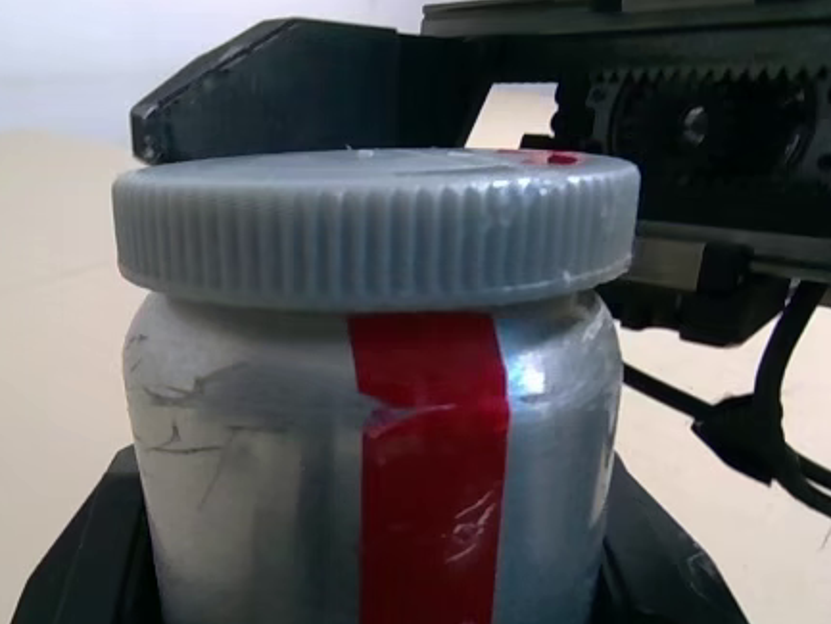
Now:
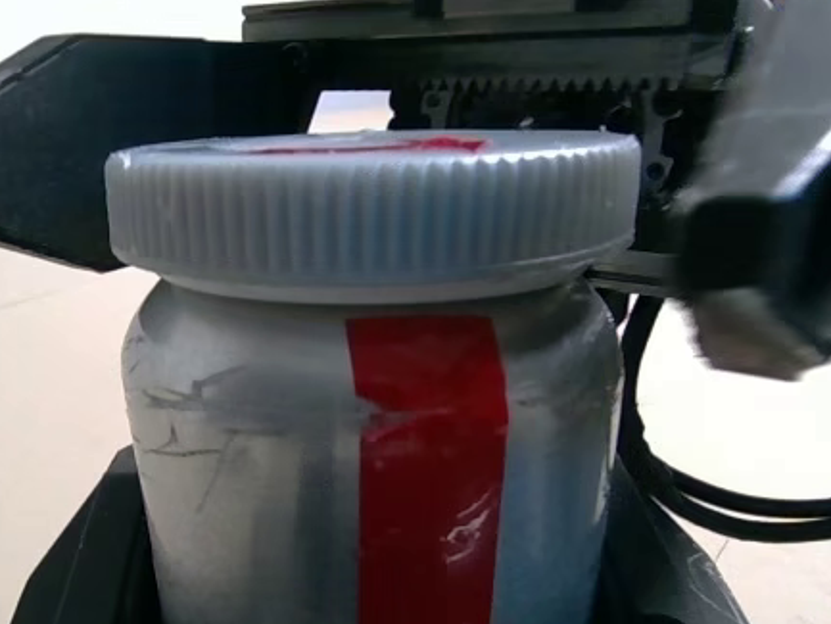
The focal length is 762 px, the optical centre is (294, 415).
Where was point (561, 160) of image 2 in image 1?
moved
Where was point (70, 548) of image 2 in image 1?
on the gripper
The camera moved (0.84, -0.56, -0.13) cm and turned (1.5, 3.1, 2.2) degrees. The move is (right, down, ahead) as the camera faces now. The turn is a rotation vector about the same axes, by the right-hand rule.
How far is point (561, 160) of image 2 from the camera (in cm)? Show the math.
Same point in image 1: it moved, so can't triangulate
Depth by eye ≈ 6.6 cm
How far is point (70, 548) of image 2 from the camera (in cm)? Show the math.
Same point in image 1: it moves with the camera, so can't triangulate
Depth by eye ≈ 9.4 cm
